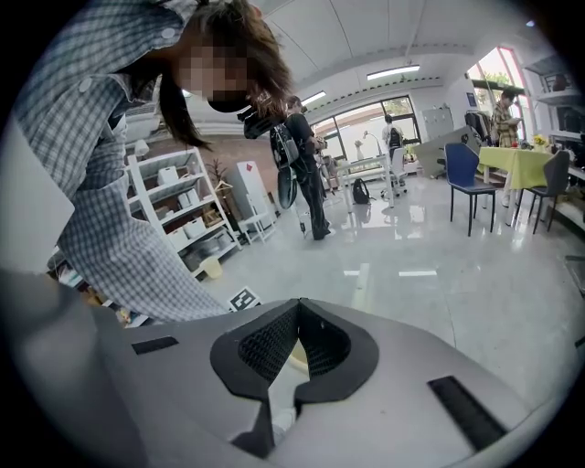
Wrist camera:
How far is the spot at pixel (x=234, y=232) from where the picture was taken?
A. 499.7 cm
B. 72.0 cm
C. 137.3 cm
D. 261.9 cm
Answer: D. 261.9 cm
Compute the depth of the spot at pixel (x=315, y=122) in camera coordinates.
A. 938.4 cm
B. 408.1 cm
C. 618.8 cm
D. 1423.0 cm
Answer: B. 408.1 cm
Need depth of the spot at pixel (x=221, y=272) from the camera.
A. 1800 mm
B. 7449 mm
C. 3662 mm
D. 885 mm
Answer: A. 1800 mm
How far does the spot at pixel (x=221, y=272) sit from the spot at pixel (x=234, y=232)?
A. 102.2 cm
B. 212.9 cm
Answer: A. 102.2 cm
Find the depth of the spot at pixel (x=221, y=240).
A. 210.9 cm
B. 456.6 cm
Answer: A. 210.9 cm
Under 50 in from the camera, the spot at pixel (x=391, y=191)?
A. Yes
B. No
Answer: B. No
